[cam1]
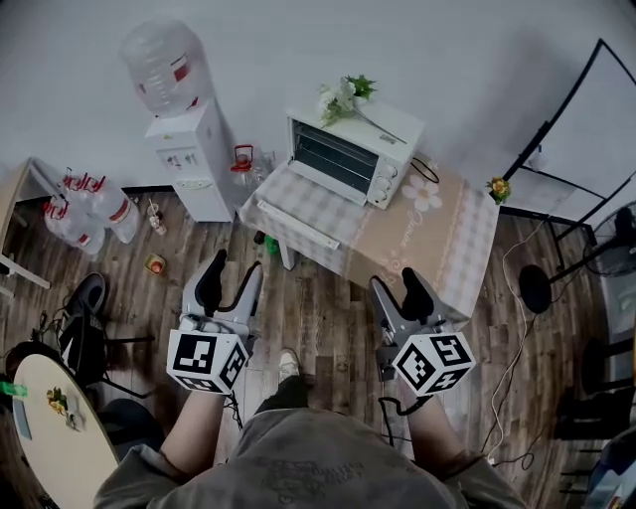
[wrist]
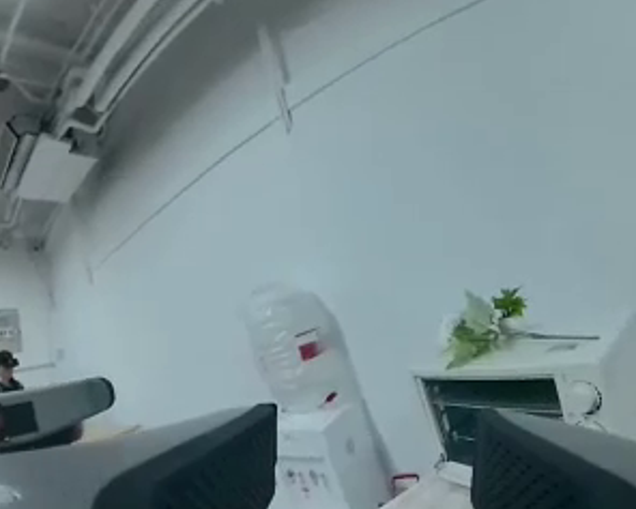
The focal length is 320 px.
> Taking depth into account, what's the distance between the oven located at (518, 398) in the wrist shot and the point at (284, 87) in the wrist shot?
158 cm.
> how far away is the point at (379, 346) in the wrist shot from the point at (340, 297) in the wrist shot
25 cm.
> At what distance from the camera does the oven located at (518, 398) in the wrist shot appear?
45 cm.
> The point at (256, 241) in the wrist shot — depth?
156 cm.
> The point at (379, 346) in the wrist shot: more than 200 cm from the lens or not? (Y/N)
N.
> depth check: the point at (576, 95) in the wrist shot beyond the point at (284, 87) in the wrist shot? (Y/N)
N.
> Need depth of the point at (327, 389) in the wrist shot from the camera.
117 cm.
